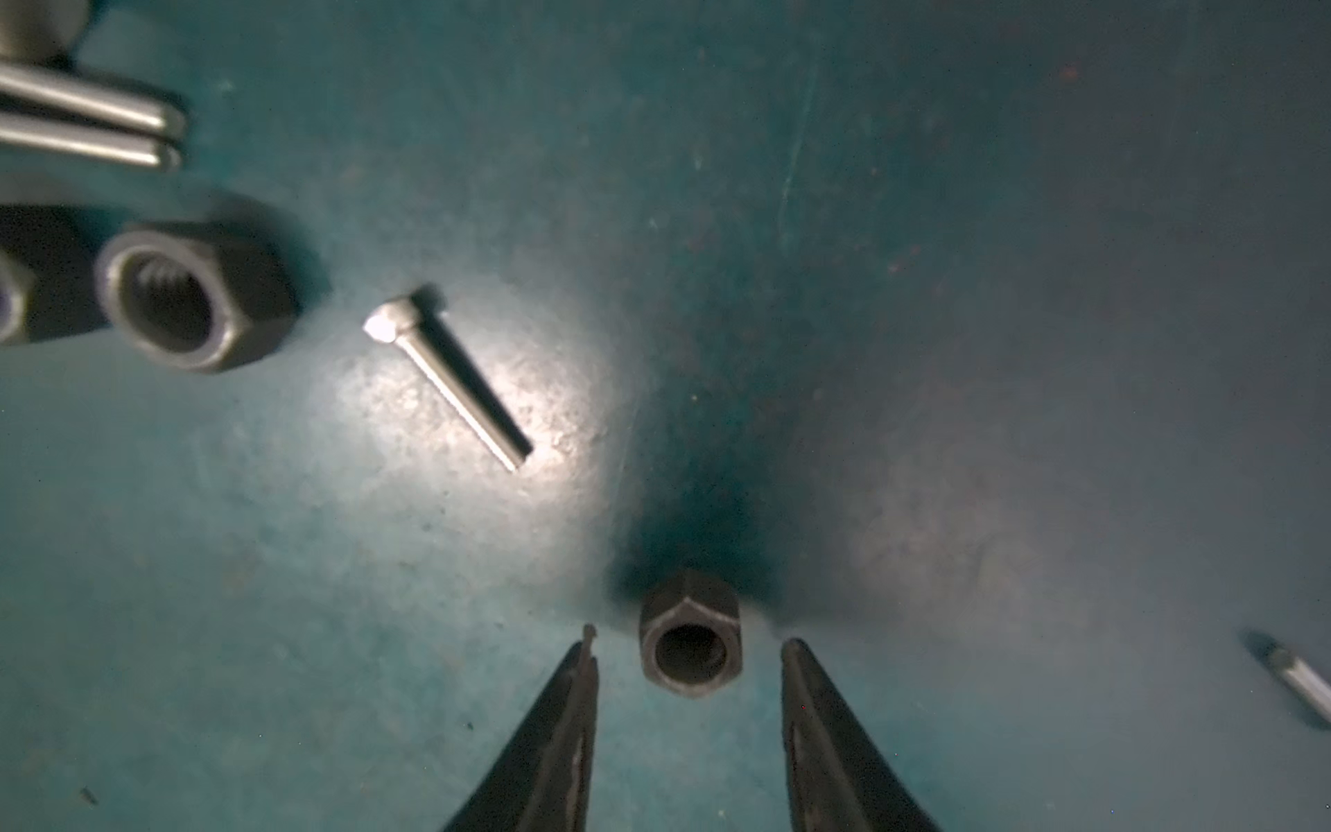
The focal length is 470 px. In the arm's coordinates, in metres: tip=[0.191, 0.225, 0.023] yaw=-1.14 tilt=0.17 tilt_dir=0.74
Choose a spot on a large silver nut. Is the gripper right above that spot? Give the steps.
Large silver nut: at (690, 645)
Where the gripper would land: (680, 655)
Gap right in the picture ≈ 0.003 m
Gap up in the picture ≈ -0.001 m
Picture right, in the arm's axes = (cos(yaw), sin(yaw)) = (cos(-1.14), sin(-1.14)) = (0.418, -0.909)
Picture up, in the arm's axes = (-sin(yaw), cos(yaw)) = (0.909, 0.418)
Move = gap right · picture right + gap up · picture up = 0.003 · (0.418, -0.909) + (-0.001) · (0.909, 0.418) = (0.000, -0.003) m
New position = tip + move = (0.191, 0.225) + (0.000, -0.003) = (0.191, 0.222) m
Length of the move = √(0.000² + (-0.003)²) = 0.003 m
Lined up (within 0.02 m)? 0.003 < 0.02, so yes
